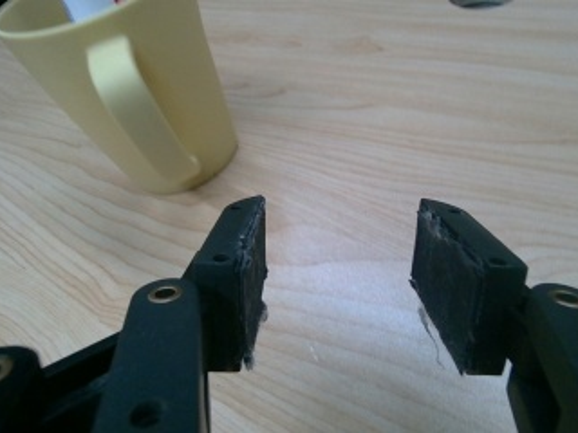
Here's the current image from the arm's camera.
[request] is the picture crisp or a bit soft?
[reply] a bit soft
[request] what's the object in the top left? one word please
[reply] mug
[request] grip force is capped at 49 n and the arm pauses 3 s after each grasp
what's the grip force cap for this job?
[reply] 49 n
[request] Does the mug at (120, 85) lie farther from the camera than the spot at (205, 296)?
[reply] Yes
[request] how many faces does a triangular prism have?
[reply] five faces
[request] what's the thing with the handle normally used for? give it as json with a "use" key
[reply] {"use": "holding drinks"}
